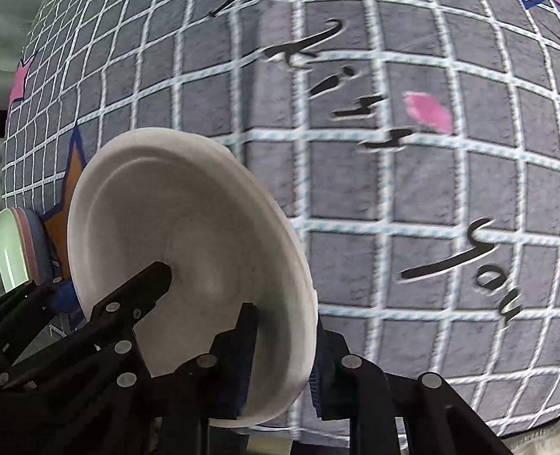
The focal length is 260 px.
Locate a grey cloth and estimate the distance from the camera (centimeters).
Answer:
(403, 208), 13.3 centimeters

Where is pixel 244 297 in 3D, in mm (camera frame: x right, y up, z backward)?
(-18, -36, -132)

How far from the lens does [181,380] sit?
63 millimetres

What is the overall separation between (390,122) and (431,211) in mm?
54

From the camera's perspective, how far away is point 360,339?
0.490 feet

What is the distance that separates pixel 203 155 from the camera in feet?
0.282

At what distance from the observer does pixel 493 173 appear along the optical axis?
0.114 metres

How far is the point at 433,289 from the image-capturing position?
0.439 feet

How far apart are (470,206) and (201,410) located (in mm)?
158

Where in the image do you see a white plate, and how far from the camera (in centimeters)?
(172, 208), 13.6 centimeters

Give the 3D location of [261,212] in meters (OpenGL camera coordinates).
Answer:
(-0.006, 0.005, -0.084)

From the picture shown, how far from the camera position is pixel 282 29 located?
0.132 m

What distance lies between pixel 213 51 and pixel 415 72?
0.132m

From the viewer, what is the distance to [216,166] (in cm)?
8.5

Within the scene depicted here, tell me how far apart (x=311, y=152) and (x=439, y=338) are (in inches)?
5.53

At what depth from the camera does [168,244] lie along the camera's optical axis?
0.477 feet
